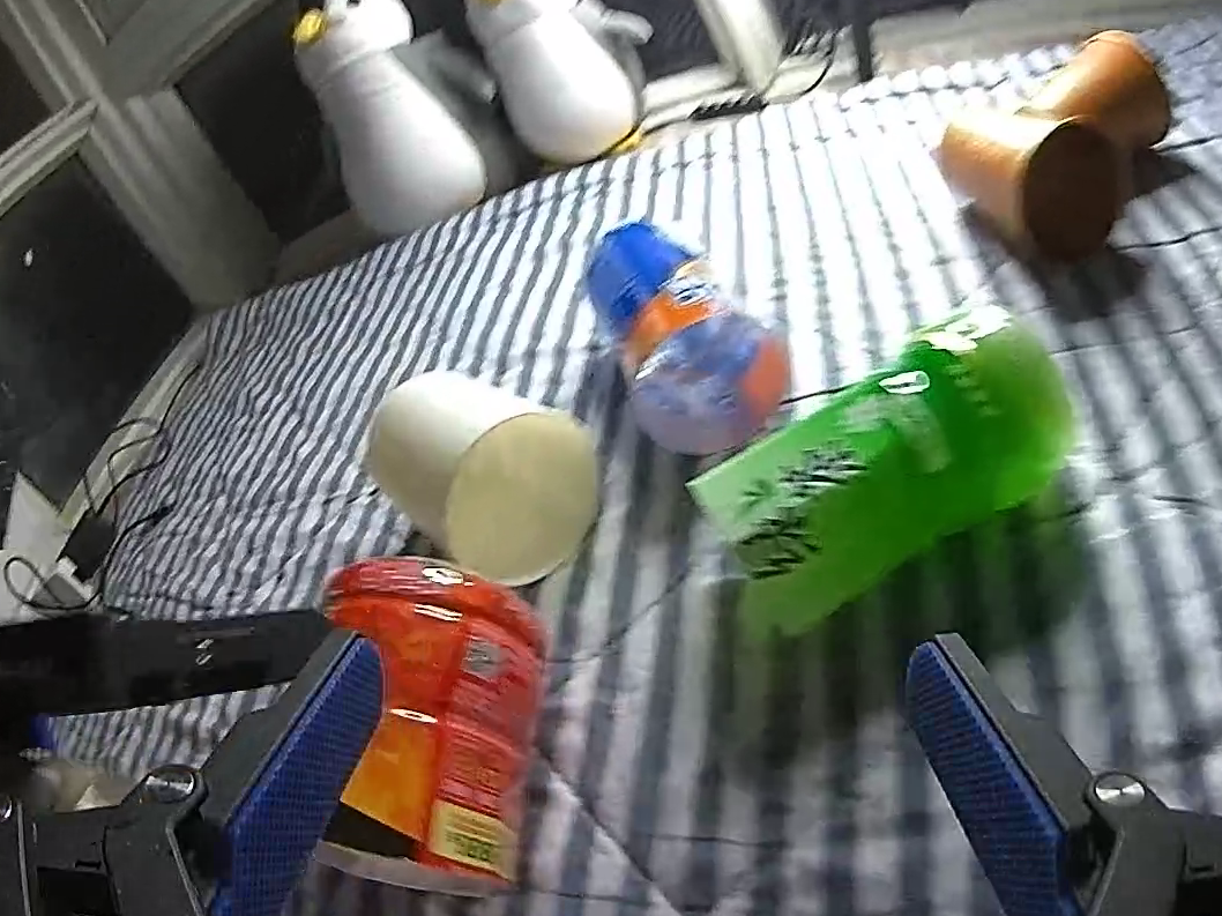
Is the green bottle at <943, 440> less or more of a hazard to an arm working on the right side of the view than to one on the left?
more
Would you be wrong to say the green bottle at <943, 440> is in neither the centre nor the left of the picture?
no
